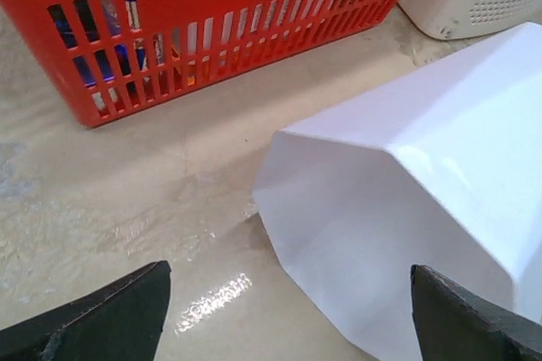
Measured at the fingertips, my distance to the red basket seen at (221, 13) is 263 millimetres.
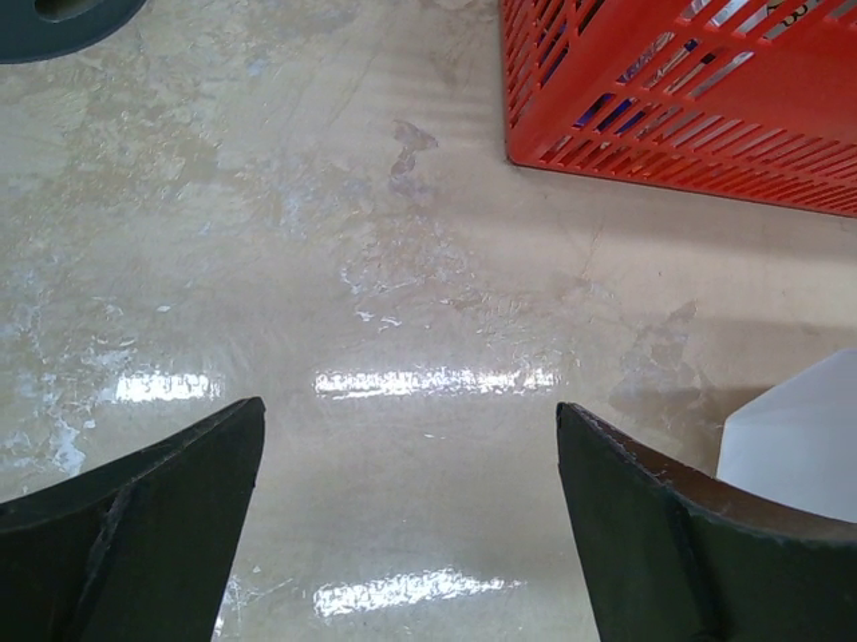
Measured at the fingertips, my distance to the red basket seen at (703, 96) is 250 millimetres.
